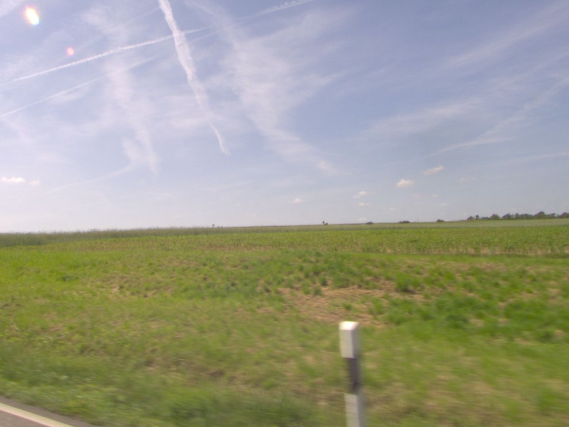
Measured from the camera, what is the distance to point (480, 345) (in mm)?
8753

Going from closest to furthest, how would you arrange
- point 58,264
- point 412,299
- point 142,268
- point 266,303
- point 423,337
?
point 423,337 → point 266,303 → point 412,299 → point 142,268 → point 58,264

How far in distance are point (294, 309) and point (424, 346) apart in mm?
4028

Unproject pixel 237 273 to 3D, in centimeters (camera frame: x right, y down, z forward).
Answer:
(-152, 186, 1594)

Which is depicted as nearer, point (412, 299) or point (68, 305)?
point (68, 305)

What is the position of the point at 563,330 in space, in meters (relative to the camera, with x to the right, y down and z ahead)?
(5.48, 2.26, 10.63)

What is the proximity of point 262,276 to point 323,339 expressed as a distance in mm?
7507

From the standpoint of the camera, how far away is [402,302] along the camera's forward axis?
13014 mm

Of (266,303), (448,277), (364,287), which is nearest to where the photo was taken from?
(266,303)

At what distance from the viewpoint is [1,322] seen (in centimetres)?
924

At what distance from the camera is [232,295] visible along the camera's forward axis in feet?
43.1

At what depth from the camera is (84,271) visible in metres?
16.6

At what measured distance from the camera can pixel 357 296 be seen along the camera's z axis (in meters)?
14.1

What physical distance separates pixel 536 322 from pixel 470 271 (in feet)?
17.6

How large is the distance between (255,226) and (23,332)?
5021cm

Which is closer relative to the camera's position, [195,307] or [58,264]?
[195,307]

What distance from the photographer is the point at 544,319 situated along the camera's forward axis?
11.1 m

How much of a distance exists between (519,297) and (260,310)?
7115 millimetres

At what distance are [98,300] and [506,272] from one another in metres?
12.2

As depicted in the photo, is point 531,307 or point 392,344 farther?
point 531,307

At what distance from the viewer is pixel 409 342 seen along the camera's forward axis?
8031 mm

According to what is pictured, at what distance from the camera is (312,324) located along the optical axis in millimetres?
10088

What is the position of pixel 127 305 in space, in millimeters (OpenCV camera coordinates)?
(-3740, 2102, 11358)
